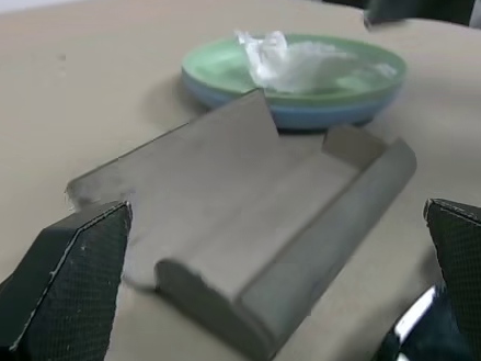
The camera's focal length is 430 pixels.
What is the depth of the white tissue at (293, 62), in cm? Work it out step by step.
Actual span ≈ 8.7 cm
Edge pixels: (248, 59), (348, 67)
Span in the image = sqrt((348 - 248)^2 + (67 - 59)^2) = 100 px
Depth = focal length * actual span / span in the image = 430 * 8.7 / 100 = 37.4 cm
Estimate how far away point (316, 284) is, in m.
0.18
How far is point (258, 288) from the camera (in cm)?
16.2
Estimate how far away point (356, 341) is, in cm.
17.3
